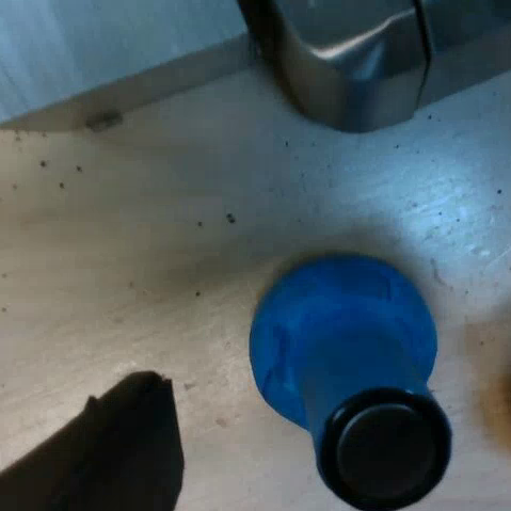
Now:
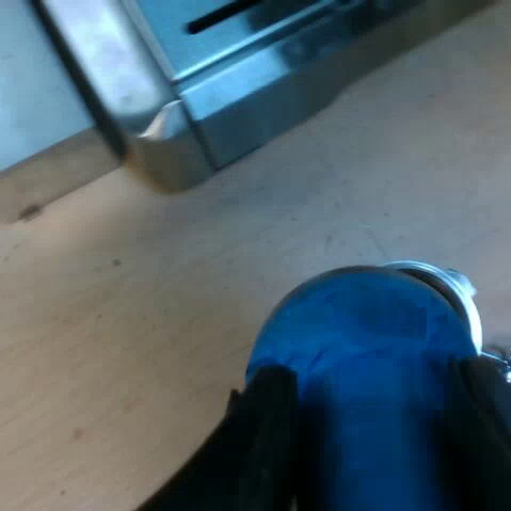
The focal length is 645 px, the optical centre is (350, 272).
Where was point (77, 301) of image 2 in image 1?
[162, 266]
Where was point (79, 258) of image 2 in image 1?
[171, 201]
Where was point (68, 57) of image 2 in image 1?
out of view
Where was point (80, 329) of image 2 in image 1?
[162, 307]
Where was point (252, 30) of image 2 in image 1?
out of view
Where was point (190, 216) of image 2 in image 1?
[346, 160]
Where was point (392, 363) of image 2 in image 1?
moved
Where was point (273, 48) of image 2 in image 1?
out of view
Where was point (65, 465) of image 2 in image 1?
hidden
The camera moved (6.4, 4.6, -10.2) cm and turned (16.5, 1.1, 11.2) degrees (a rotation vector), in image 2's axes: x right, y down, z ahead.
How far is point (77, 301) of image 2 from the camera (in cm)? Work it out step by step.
Match in image 1: (162, 266)
Lens distortion: small
Corrected for the turn = (162, 266) rotated by (-16.5, -1.1, -11.2) degrees = (160, 497)
Disparity in y = 497 − 301 = 196 px
Pixels from centre = 497 − 272 = 225 px
Depth = (focal length × move down − pixels from centre × move ahead) ÷ disparity = (645 × 4.6 − 225 × (-10.2)) ÷ 196 = (2967 − (-2295)) ÷ 196 = 5262 ÷ 196 = 26.8 cm
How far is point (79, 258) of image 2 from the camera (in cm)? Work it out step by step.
Match in image 1: (171, 201)
Lens distortion: small
Corrected for the turn = (171, 201) rotated by (-16.5, -1.1, -11.2) degrees = (162, 426)
Disparity in y = 426 − 258 = 168 px
Pixels from centre = 426 − 272 = 154 px
Depth = (focal length × move down − pixels from centre × move ahead) ÷ disparity = (645 × 4.6 − 154 × (-10.2)) ÷ 168 = (2967 − (-1570.8)) ÷ 168 = 4537.8 ÷ 168 = 27.0 cm
